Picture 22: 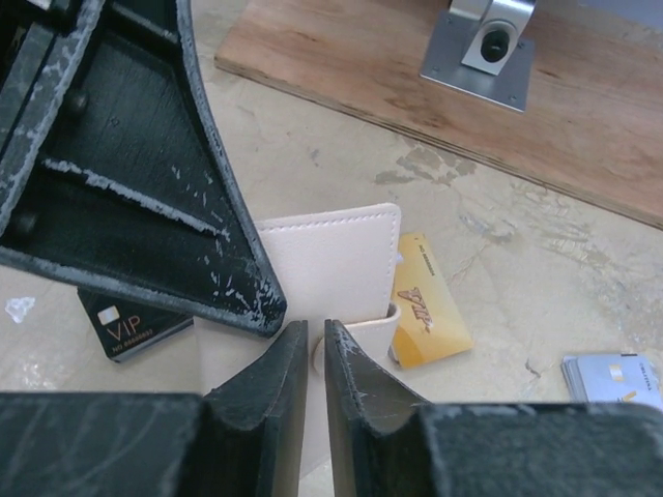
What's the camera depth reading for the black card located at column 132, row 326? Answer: approx. 272 mm
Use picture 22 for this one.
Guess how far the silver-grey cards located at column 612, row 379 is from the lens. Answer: approx. 306 mm
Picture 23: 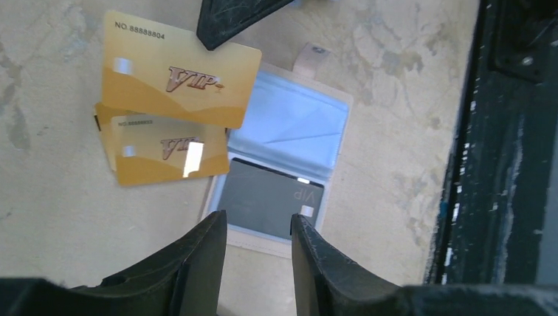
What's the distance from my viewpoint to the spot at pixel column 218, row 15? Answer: approx. 168 mm
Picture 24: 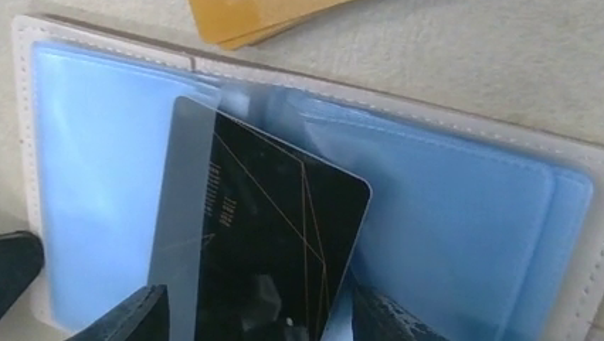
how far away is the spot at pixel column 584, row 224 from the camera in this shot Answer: approx. 134 mm
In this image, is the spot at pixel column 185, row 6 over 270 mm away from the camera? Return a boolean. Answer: false
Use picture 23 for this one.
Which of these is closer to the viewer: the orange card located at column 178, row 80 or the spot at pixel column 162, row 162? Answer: the orange card located at column 178, row 80
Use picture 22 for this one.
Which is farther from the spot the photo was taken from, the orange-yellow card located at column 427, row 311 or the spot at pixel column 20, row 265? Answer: the orange-yellow card located at column 427, row 311
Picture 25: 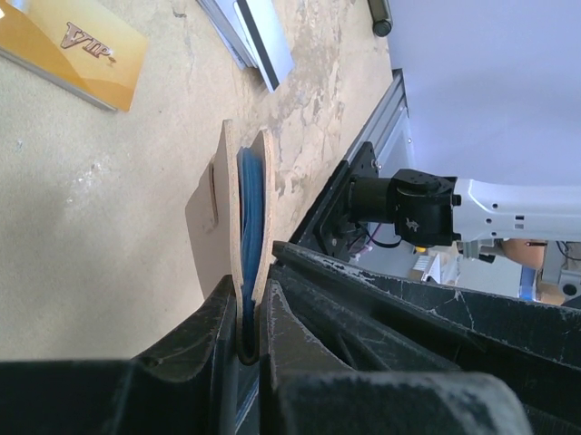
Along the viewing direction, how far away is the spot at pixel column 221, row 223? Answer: approx. 134 mm
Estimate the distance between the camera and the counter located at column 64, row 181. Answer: approx. 229 mm
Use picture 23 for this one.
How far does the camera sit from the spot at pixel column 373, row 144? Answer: approx. 307 mm
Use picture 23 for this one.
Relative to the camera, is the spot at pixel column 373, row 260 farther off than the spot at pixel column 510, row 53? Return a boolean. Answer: false
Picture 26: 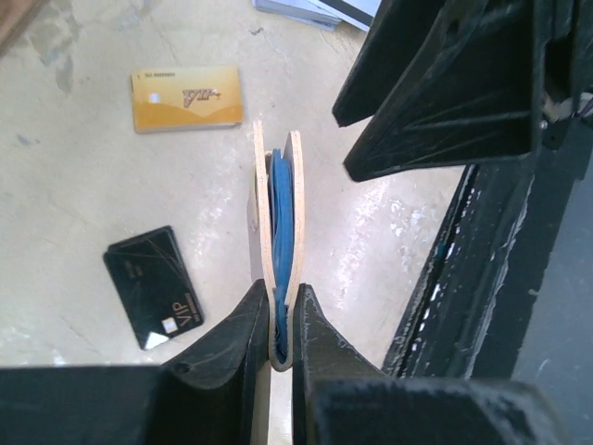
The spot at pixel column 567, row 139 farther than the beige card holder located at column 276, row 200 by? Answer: approx. 315 mm
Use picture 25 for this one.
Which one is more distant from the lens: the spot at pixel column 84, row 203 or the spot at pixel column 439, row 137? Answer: the spot at pixel column 439, row 137
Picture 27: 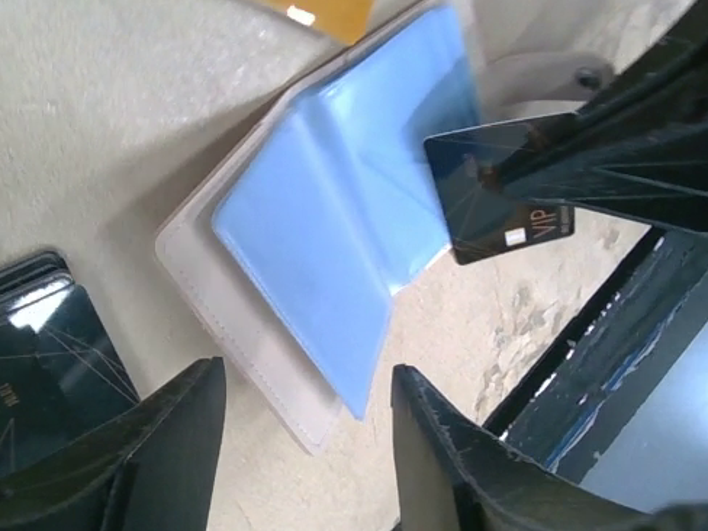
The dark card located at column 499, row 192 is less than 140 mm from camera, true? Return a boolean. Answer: false
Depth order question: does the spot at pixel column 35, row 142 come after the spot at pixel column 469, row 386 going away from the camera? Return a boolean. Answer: false
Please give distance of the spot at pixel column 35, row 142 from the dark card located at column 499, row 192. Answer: approx. 171 mm
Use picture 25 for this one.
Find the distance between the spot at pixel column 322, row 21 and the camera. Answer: approx. 475 mm
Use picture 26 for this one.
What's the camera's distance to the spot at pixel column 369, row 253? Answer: approx. 386 mm
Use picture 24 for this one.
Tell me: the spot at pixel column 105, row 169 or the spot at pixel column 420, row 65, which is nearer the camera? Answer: the spot at pixel column 420, row 65
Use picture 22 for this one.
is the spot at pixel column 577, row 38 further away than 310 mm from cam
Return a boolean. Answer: true
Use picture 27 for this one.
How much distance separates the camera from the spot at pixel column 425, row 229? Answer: approx. 261 mm
